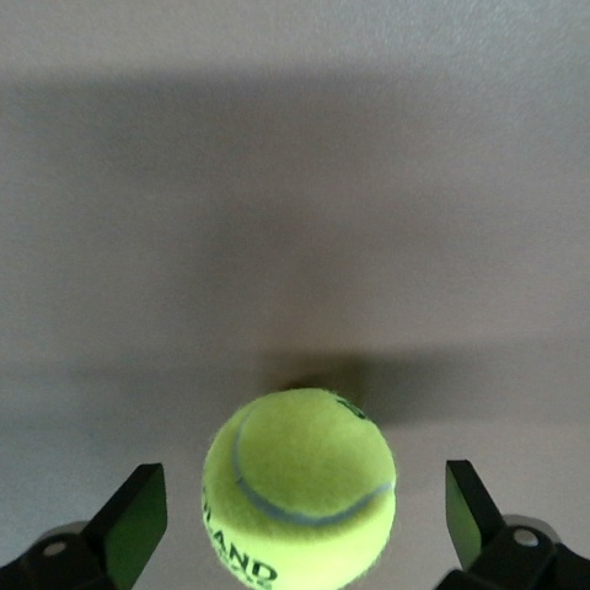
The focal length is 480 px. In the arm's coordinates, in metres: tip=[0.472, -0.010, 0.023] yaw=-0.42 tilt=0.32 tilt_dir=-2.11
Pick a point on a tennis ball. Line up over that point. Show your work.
Tennis ball: at (300, 473)
Going straight down, the gripper lands at: (305, 470)
Gap right in the picture ≈ 0.000 m
Gap up in the picture ≈ 0.014 m
Picture right, in the arm's axes = (cos(yaw), sin(yaw)) = (cos(-0.42), sin(-0.42)) = (0.913, -0.408)
Picture up, in the arm's axes = (-sin(yaw), cos(yaw)) = (0.408, 0.913)
Move = gap right · picture right + gap up · picture up = 0.000 · (0.913, -0.408) + 0.014 · (0.408, 0.913) = (0.006, 0.013) m
New position = tip + move = (0.472, -0.010) + (0.006, 0.013) = (0.478, 0.003) m
Length of the move = √(0.006² + 0.013²) = 0.014 m
Lined up before the move (within 0.02 m)? 0.014 < 0.02, so yes
